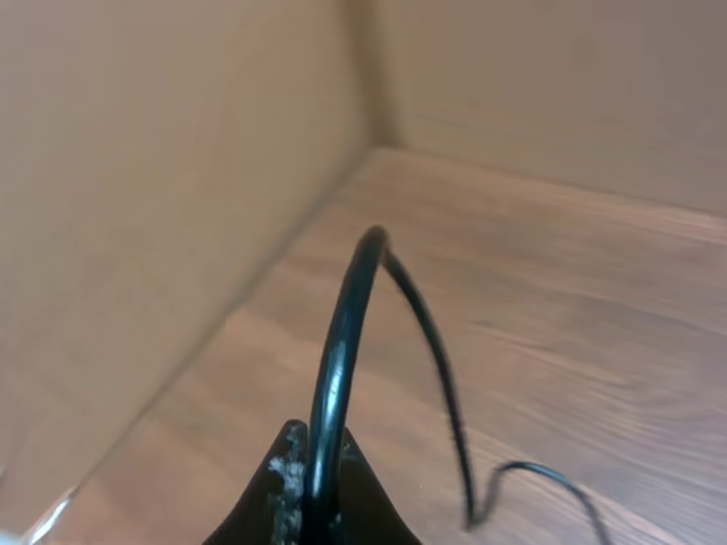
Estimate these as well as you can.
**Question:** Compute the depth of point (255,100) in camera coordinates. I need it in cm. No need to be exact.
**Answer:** 62 cm

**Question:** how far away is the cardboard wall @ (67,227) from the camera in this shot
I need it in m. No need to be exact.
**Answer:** 0.47 m

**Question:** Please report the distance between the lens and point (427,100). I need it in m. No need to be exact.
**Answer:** 0.74 m

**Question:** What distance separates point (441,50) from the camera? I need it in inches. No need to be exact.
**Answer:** 26 in

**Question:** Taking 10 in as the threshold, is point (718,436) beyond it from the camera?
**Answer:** yes

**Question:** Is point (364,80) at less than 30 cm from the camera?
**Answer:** no

